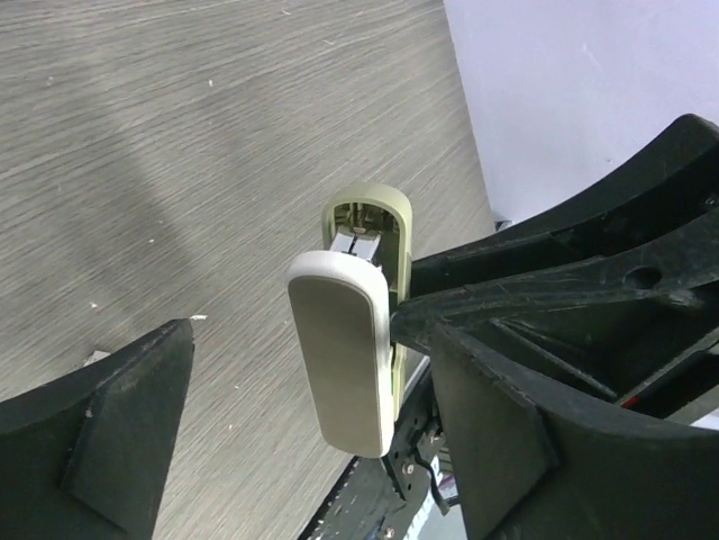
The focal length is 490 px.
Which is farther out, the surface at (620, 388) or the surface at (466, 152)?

It's the surface at (466, 152).

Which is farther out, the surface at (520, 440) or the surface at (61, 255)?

It's the surface at (61, 255).

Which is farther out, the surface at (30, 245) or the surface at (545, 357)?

It's the surface at (30, 245).

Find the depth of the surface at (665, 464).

About 5.2 centimetres.

